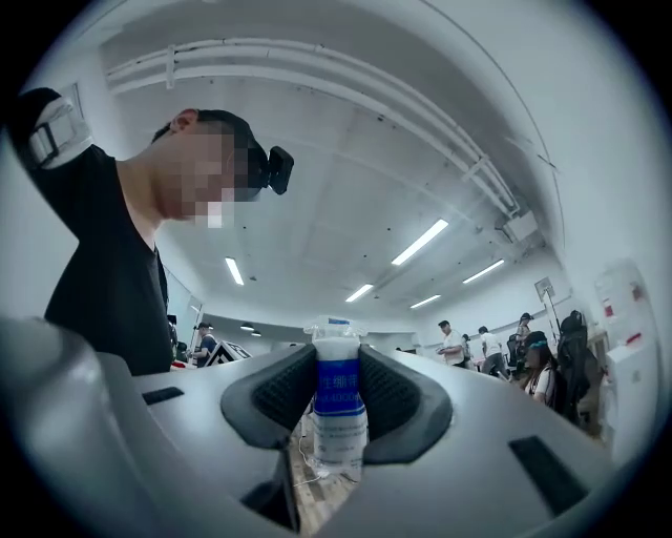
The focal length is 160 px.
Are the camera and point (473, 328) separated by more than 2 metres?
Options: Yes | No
Yes

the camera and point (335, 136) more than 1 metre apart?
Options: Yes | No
Yes

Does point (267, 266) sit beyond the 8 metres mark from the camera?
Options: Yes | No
No

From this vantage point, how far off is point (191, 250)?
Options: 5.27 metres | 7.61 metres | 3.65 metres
3.65 metres

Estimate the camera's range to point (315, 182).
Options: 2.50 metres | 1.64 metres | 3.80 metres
2.50 metres

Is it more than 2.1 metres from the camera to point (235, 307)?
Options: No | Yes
Yes

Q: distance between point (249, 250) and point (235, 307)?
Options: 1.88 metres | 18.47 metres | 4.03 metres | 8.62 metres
1.88 metres

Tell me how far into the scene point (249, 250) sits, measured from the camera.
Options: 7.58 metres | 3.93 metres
3.93 metres

